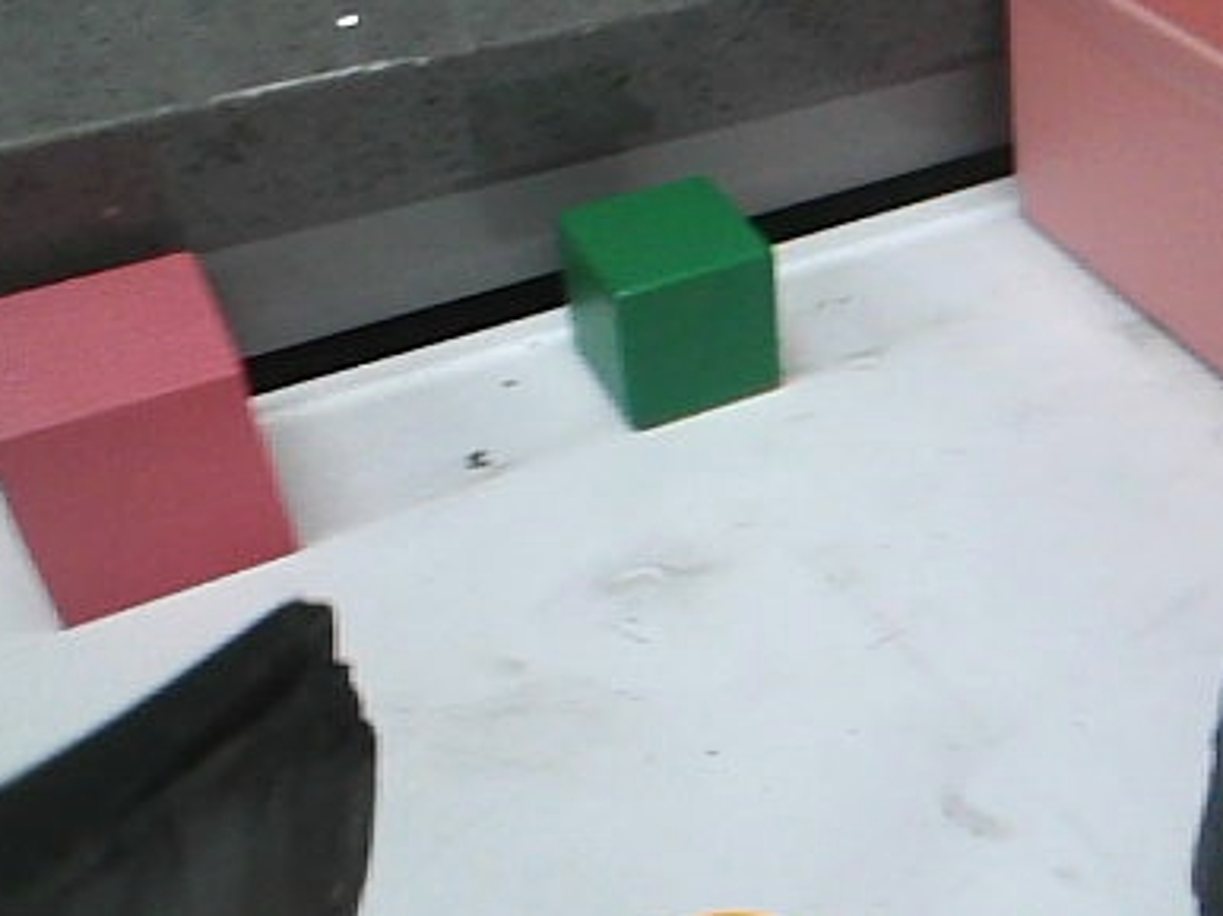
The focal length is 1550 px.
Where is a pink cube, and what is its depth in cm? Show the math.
Position in the image: (99, 385)
Opposite edges: (69, 285), (163, 590)
Apparent size = √((163 - 69)² + (590 - 285)²) = 319 px
Physical size ≈ 8.0 cm
Distance from the camera = focal length · physical size / apparent size = 1550 · 8.0 / 319 = 38.9 cm
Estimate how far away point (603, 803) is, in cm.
34.4
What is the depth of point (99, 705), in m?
0.367
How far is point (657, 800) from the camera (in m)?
0.345
